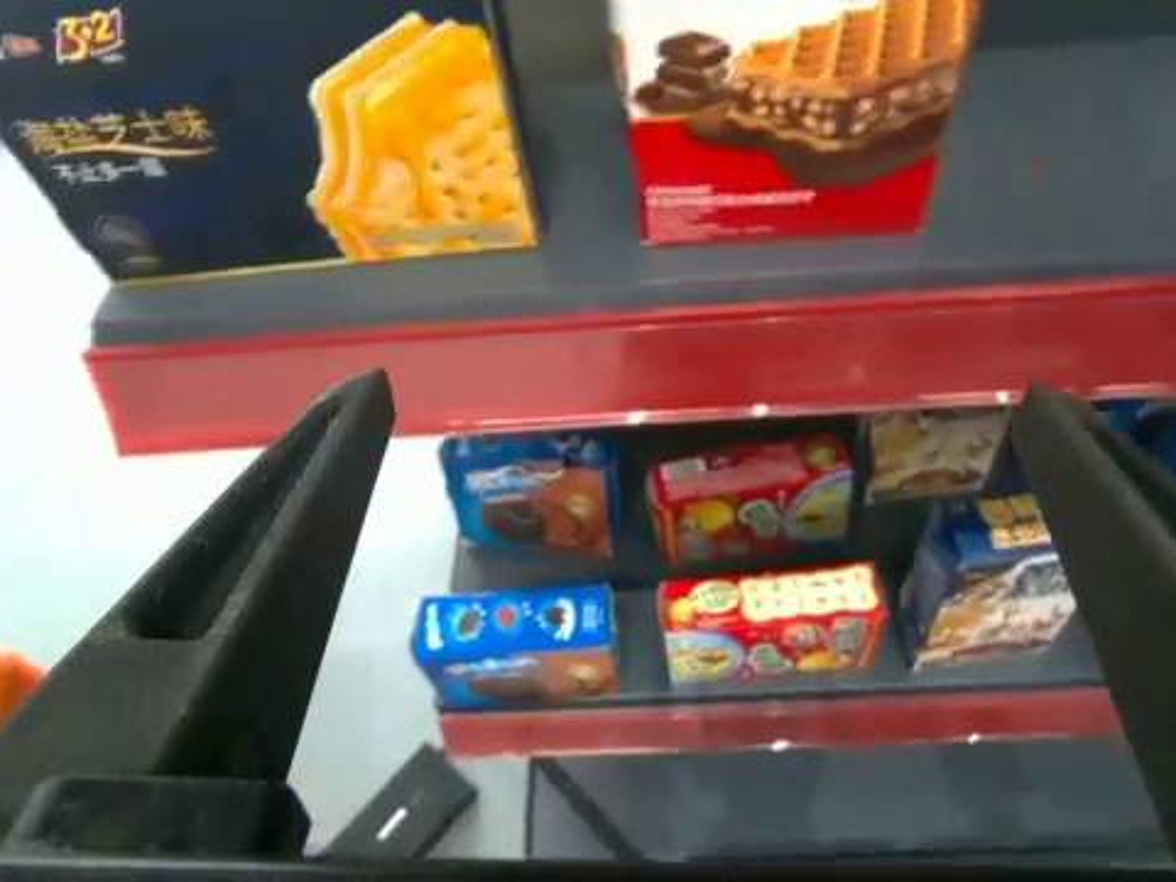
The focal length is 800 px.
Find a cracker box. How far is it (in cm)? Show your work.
Location: (275, 123)
Opposite edges: (6, 140), (515, 140)
Size in pixels = 515 - 6 = 509 px
True size ≈ 15.9 cm
Depth = focal length × true size / size in pixels = 800 × 15.9 / 509 = 25.0 cm
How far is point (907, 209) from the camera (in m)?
0.268
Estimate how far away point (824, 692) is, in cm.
57.5
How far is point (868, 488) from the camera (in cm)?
65.7
